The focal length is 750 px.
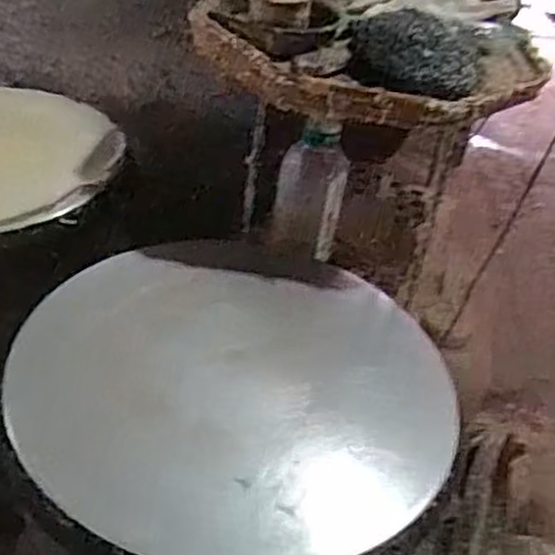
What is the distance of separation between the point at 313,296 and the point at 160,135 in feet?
1.883

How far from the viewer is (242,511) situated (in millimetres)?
552

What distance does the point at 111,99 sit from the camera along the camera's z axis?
3.889 feet

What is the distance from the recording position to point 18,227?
815 mm

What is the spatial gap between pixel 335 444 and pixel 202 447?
0.345 feet

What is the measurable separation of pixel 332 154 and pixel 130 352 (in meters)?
0.387

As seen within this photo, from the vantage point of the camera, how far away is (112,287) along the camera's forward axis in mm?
744

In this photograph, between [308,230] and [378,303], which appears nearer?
[378,303]

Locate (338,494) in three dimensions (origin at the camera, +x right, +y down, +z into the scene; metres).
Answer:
(0.044, 0.160, 0.572)

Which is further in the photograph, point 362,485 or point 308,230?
point 308,230

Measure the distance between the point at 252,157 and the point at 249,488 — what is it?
44.2cm

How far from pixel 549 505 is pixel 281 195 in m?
1.015

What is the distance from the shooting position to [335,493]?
0.573m

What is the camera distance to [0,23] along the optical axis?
1136mm

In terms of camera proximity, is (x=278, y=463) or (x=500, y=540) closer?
(x=278, y=463)

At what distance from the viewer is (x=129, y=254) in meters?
0.786

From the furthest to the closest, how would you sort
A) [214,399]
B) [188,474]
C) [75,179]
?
[75,179] → [214,399] → [188,474]

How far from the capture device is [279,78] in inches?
28.13

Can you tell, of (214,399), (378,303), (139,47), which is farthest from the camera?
(139,47)

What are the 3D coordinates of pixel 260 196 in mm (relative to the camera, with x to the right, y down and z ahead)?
(-22, -105, 970)

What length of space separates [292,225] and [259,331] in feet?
0.939

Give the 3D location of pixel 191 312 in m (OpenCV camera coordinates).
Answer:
(-0.084, 0.034, 0.733)

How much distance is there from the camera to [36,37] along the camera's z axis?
113.7 cm
